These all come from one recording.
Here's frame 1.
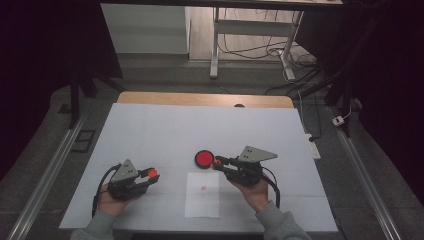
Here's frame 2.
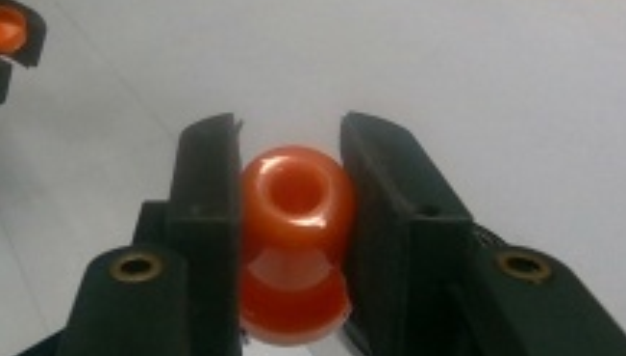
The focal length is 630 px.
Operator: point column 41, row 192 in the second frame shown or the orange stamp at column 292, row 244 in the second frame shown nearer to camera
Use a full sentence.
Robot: Looking at point column 41, row 192 in the second frame shown and the orange stamp at column 292, row 244 in the second frame shown, what sits nearer the lens is the orange stamp at column 292, row 244 in the second frame shown.
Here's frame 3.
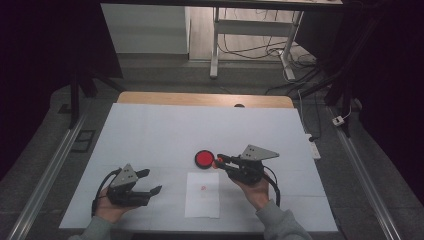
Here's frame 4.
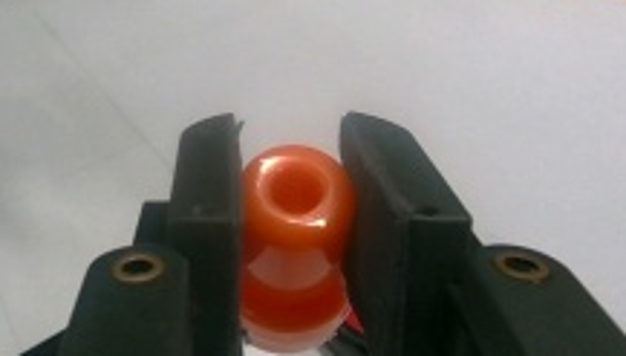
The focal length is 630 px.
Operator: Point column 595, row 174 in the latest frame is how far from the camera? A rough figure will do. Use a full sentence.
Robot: From the lens, point column 595, row 174 in the latest frame is about 287mm away.
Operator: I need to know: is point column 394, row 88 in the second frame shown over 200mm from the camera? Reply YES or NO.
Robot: YES.
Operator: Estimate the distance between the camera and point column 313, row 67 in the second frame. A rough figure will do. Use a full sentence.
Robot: The depth of point column 313, row 67 in the second frame is 365mm.
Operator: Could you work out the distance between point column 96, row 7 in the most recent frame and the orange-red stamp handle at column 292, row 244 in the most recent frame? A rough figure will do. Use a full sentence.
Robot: The segment joining point column 96, row 7 in the most recent frame and the orange-red stamp handle at column 292, row 244 in the most recent frame has a length of 400mm.
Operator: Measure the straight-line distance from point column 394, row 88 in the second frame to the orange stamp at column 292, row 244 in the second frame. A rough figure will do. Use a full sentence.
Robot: Between point column 394, row 88 in the second frame and the orange stamp at column 292, row 244 in the second frame, the distance is 265mm.
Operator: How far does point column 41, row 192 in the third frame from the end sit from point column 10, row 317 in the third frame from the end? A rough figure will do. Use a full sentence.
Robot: A string stretched from point column 10, row 317 in the third frame from the end to point column 41, row 192 in the third frame from the end would measure 72mm.
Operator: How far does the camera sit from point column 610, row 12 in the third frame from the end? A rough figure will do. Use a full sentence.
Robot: Point column 610, row 12 in the third frame from the end has a depth from the camera of 398mm.
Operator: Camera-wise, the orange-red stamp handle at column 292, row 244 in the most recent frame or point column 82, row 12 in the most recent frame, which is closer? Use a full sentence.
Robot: Comparing the orange-red stamp handle at column 292, row 244 in the most recent frame with point column 82, row 12 in the most recent frame, the nearer to the camera is the orange-red stamp handle at column 292, row 244 in the most recent frame.
